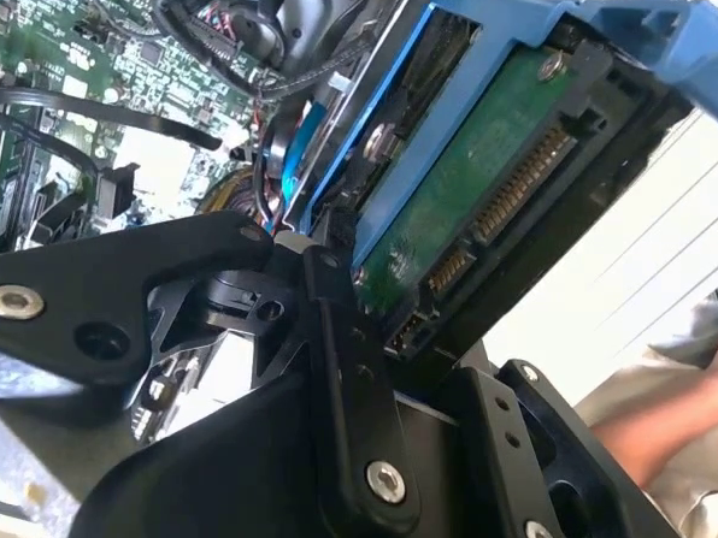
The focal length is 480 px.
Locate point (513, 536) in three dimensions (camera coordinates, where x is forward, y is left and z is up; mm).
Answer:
(67, -22, -38)

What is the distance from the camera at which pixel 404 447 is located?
0.071 meters

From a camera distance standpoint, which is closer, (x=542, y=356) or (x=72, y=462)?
(x=72, y=462)

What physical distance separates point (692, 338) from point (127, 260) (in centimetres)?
72.0

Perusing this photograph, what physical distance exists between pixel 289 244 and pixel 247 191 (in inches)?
6.59

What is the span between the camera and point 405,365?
111mm

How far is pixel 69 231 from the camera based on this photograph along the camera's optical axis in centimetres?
31.1

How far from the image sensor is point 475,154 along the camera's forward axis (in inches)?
4.21

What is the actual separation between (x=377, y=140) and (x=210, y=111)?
185 mm

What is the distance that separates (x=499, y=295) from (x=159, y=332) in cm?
6.8

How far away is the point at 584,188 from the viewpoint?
0.086 m

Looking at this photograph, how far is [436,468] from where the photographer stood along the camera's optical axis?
81 mm

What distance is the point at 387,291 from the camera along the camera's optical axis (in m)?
0.119

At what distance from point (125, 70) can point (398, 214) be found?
0.830 feet

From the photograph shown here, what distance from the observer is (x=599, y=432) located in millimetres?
598

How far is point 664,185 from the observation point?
359 millimetres

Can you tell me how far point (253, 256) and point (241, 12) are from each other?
0.749 ft

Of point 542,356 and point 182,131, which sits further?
point 542,356

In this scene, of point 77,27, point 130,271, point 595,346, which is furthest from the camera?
point 595,346

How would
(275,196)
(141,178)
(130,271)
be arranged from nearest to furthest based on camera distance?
(130,271) < (275,196) < (141,178)

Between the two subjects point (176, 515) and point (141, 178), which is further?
point (141, 178)

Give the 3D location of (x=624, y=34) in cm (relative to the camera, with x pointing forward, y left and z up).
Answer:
(8.4, -4.7, 4.2)

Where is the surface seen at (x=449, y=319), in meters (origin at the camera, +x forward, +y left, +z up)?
(0.103, -0.020, -0.011)
